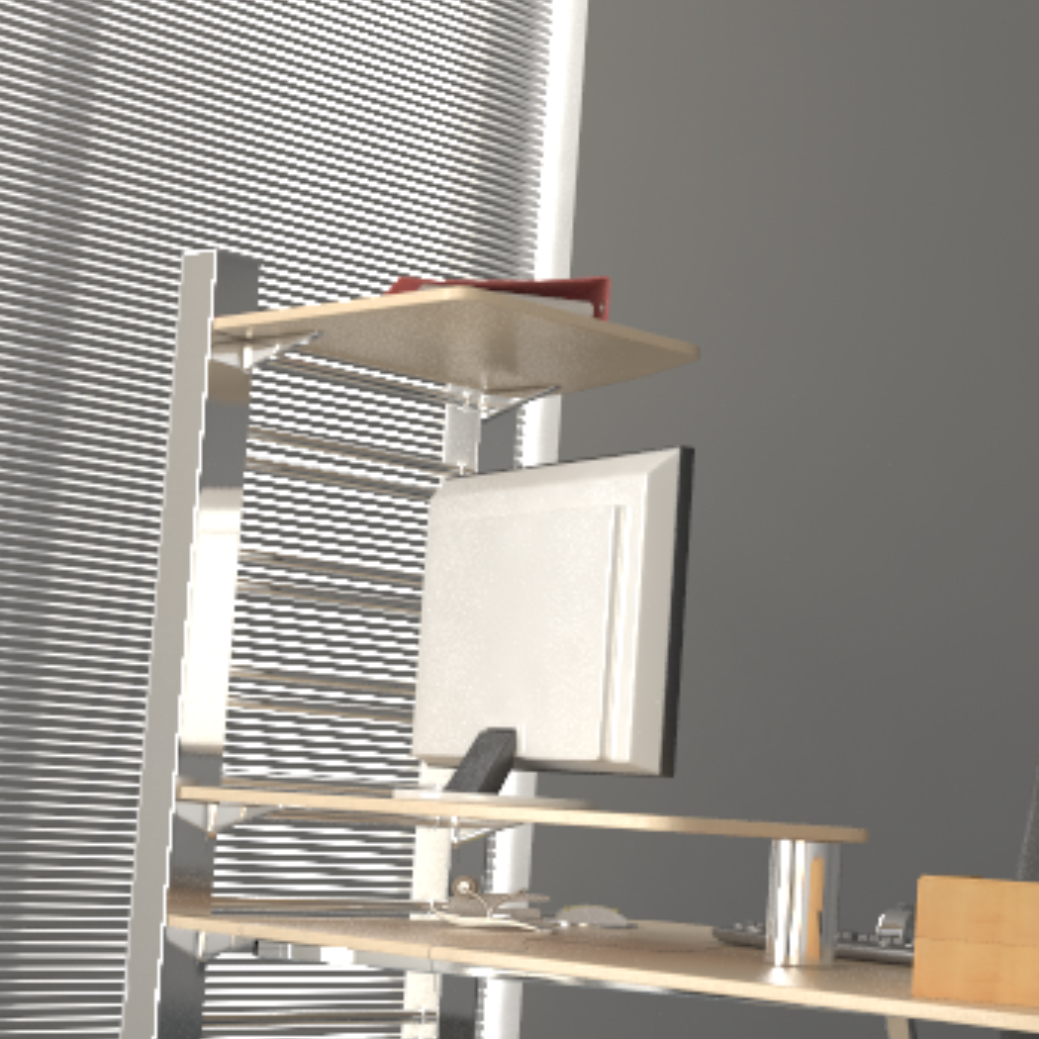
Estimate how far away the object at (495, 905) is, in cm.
340.3
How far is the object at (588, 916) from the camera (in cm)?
366.3
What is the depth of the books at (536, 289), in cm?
335.9
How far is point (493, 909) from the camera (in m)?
3.496
